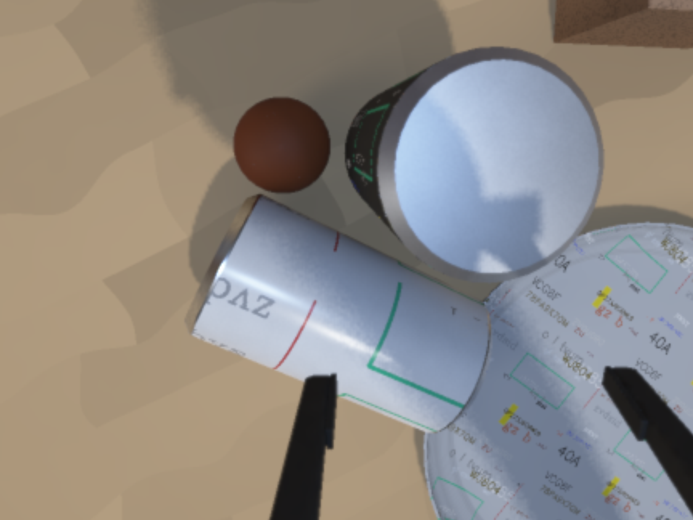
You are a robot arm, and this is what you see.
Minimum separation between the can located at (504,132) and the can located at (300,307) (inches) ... 0.6
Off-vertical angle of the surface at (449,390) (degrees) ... 87
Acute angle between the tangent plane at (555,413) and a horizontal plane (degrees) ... 0
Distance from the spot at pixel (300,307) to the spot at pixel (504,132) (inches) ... 4.1
